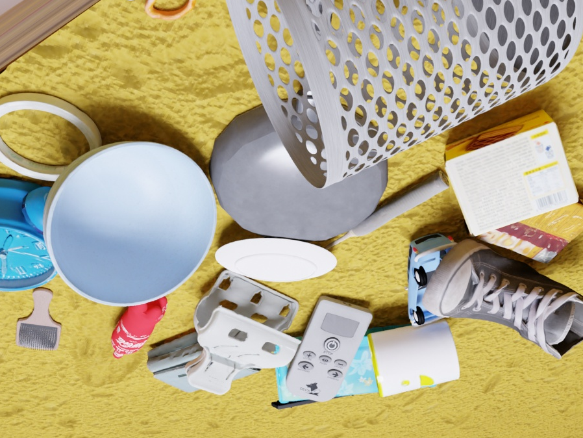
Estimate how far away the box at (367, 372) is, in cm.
87.0
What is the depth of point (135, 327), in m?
0.722
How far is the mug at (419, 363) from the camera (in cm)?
78.2
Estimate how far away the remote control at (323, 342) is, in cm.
79.4
